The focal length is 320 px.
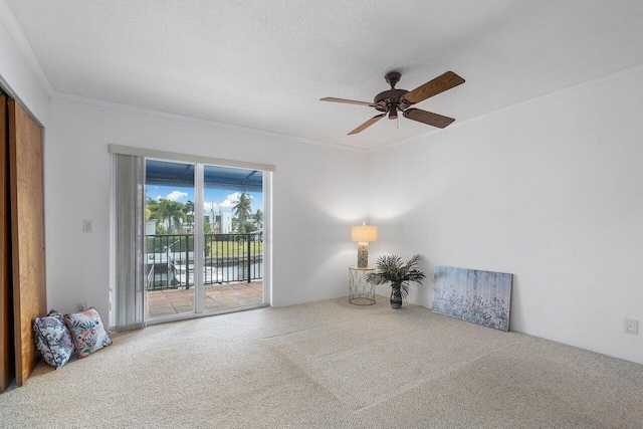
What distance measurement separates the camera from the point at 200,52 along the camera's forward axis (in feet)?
8.00

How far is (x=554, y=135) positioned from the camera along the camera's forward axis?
3225 millimetres

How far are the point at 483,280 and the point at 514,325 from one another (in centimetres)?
55

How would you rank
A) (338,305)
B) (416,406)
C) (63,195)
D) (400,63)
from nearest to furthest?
(416,406) → (400,63) → (63,195) → (338,305)

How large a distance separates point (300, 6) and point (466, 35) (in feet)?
3.82

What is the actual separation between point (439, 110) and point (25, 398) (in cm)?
440

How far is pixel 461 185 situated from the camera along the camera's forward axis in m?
4.08

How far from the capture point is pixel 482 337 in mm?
3316

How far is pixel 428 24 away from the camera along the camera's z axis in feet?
6.83

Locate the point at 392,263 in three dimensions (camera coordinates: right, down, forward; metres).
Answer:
(1.02, 0.71, 4.56)

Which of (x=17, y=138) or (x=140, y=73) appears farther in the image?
(x=140, y=73)

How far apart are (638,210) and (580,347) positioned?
134cm

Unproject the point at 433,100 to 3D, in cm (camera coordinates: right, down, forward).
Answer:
(119, -120, 337)

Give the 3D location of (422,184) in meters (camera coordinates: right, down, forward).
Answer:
(1.45, -0.43, 4.57)

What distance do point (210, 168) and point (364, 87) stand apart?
2267mm

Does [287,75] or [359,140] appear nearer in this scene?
[287,75]

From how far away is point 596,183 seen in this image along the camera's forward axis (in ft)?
9.64

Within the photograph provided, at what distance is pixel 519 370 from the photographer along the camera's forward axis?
2.57 meters

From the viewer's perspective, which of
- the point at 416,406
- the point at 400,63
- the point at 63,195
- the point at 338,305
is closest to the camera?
the point at 416,406

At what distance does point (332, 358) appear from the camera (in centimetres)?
281

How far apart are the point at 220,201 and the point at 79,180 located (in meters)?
1.53

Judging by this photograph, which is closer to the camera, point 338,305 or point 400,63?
point 400,63

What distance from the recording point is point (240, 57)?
251 centimetres
